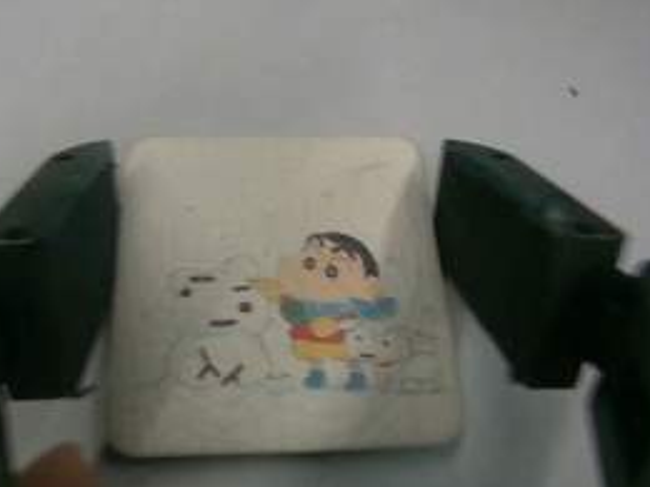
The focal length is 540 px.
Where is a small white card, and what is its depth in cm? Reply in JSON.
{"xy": [281, 355], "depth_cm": 9.0}
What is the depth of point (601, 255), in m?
0.067
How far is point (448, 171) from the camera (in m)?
0.090
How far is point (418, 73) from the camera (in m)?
0.120
